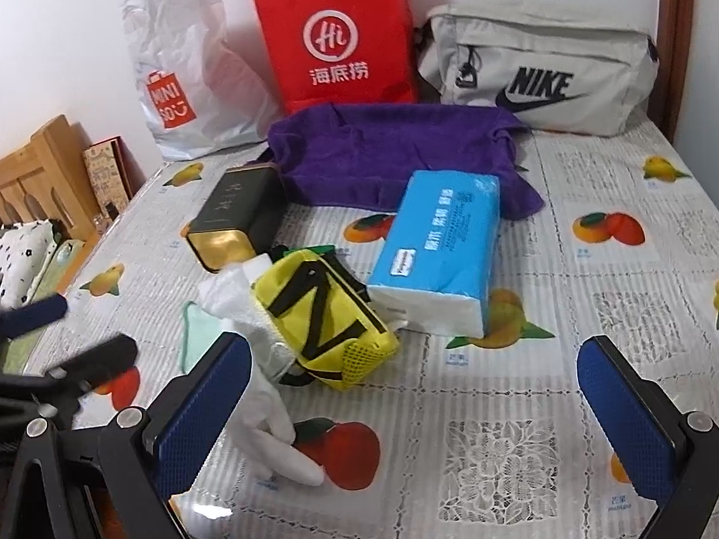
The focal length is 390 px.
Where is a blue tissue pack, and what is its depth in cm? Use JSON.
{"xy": [429, 279], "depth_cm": 28.4}
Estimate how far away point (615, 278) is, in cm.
33.1
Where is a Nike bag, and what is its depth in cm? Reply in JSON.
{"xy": [561, 70], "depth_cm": 49.0}
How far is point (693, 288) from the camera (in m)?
0.30
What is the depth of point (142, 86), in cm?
50.9
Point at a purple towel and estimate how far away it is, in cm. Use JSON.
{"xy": [335, 155], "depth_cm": 54.5}
